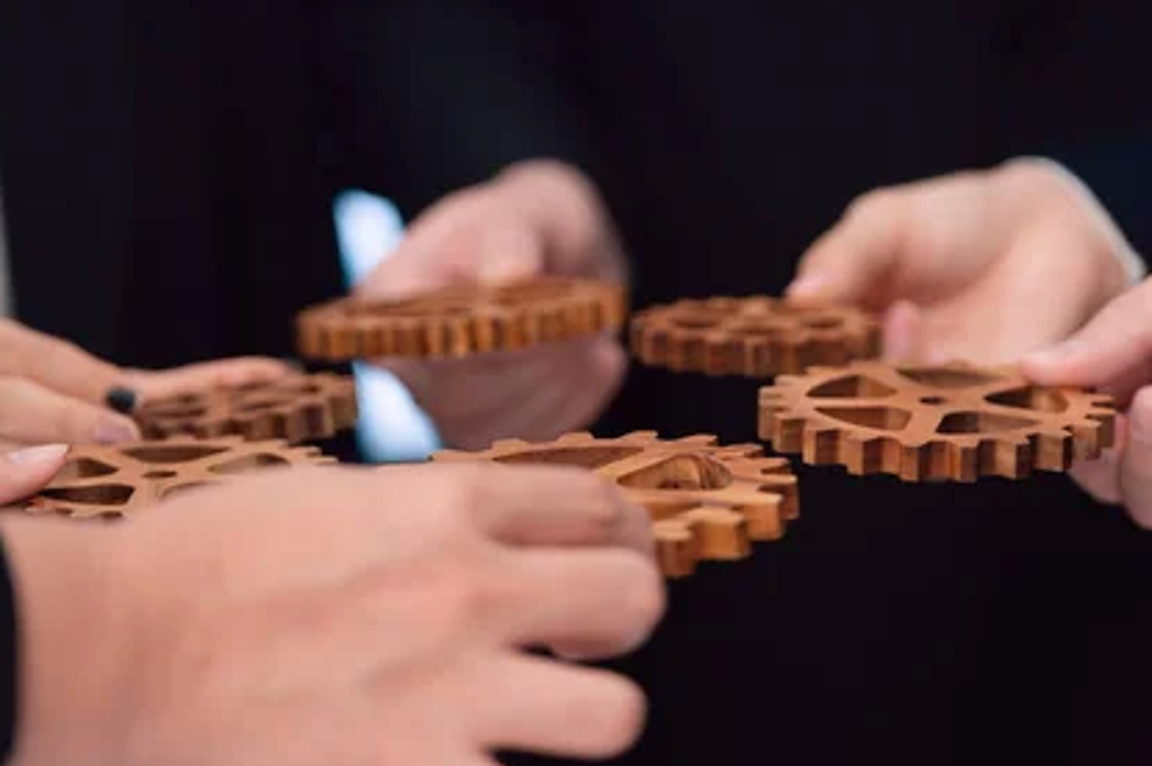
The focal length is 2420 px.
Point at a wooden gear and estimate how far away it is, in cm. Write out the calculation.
Pixel: (934, 420)
Opposite edges: (761, 414), (1114, 428)
Apparent span = sqrt((1114 - 761)**2 + (428 - 414)**2) = 353 px
Real span ~ 9.3 cm
Depth = focal length * real span / apparent span = 2420 * 9.3 / 353 = 63.8 cm
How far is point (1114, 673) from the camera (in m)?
0.800
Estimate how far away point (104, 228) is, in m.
0.774
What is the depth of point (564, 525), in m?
0.499
